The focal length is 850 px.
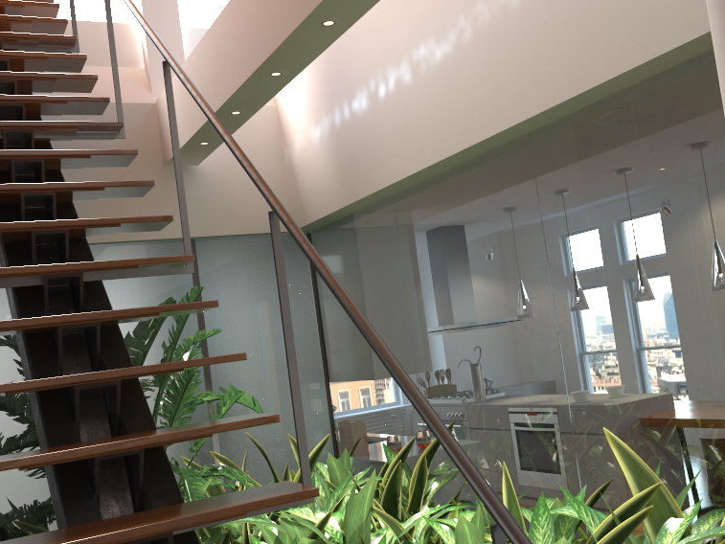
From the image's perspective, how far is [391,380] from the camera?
471 cm

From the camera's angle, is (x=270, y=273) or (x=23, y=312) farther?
(x=270, y=273)

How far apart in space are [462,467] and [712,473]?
171 centimetres

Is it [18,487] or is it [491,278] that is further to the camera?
[18,487]

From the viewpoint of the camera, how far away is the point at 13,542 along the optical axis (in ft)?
5.92

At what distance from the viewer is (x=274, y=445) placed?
530 cm

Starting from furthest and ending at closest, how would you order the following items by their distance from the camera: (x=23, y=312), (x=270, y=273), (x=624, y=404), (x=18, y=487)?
(x=270, y=273)
(x=18, y=487)
(x=624, y=404)
(x=23, y=312)

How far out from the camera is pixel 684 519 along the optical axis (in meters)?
2.27

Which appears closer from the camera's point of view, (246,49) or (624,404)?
(624,404)

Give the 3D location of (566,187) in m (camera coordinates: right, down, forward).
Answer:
(0.80, -0.33, 3.28)

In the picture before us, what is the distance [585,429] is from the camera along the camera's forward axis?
3286 mm

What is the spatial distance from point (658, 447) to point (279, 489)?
1.57 meters

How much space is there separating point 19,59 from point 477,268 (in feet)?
7.50

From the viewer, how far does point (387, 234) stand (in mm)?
4618

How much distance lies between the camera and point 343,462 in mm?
4440

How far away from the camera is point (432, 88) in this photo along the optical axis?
12.5 feet

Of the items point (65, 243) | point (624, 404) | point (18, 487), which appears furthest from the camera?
point (18, 487)

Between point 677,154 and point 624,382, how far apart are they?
86 cm

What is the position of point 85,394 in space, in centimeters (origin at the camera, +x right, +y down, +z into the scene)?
(-75, 33, 235)

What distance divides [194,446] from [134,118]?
2.21 metres

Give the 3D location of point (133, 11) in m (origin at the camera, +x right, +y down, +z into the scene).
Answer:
(-0.83, -0.95, 3.17)

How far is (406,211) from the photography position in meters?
4.41

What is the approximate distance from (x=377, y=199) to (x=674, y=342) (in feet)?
7.02
